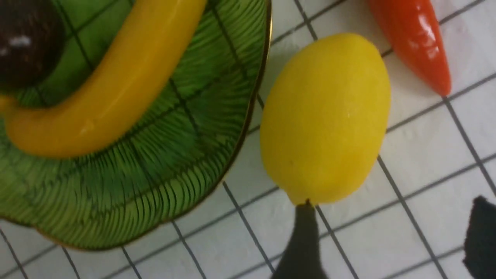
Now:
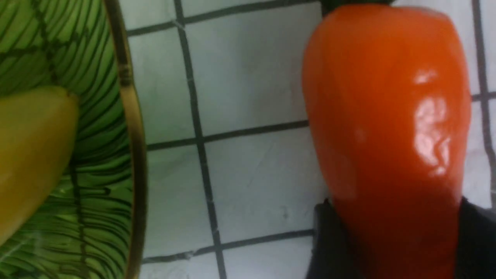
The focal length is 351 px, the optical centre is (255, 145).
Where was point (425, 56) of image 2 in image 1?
out of view
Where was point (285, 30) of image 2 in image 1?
out of view
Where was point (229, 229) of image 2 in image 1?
[317, 20]
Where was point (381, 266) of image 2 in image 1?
out of view
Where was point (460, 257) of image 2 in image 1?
out of view
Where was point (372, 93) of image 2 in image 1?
out of view
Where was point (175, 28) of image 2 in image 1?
out of view
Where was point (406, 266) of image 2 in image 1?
out of view
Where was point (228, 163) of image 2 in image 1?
out of view
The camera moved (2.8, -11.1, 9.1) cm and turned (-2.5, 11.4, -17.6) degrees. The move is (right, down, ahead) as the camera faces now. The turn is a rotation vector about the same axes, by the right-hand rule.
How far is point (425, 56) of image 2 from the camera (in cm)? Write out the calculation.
Same point in image 1: out of view, so can't triangulate
Depth by eye: about 8.8 cm
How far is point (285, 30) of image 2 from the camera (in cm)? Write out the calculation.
Same point in image 1: out of view, so can't triangulate
Depth by eye: about 12.3 cm
